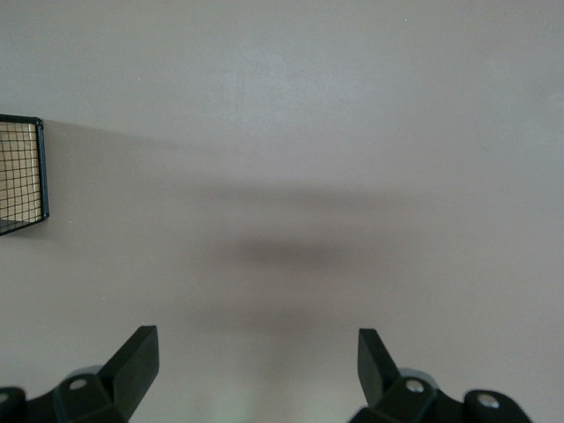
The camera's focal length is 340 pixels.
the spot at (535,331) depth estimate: 58.2 cm
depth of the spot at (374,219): 54.1 cm
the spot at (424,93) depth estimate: 49.8 cm
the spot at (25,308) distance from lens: 58.0 cm
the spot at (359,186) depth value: 52.9 cm
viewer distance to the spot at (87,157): 52.3 cm
